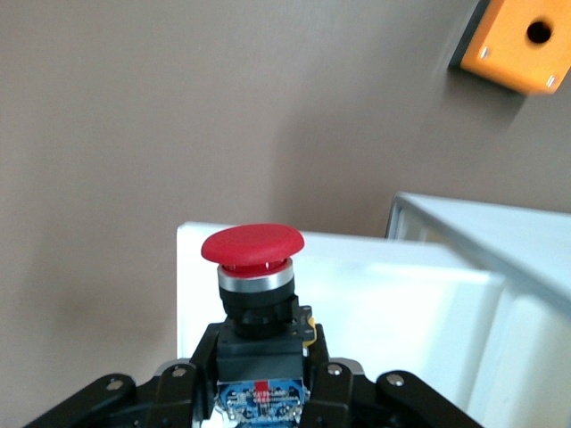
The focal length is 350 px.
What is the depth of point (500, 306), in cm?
23.8
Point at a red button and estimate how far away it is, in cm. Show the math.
Position in the image: (251, 250)
Endpoints: (204, 257), (304, 243)
Span in pixels = √((304 - 204)² + (257 - 243)²) = 101 px
Actual span ≈ 3.9 cm
Distance from the camera = focal length · actual span / span in pixels = 350 · 3.9 / 101 = 13.5 cm
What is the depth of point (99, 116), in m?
0.381
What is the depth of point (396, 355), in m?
0.260
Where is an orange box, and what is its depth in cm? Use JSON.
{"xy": [518, 49], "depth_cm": 29.0}
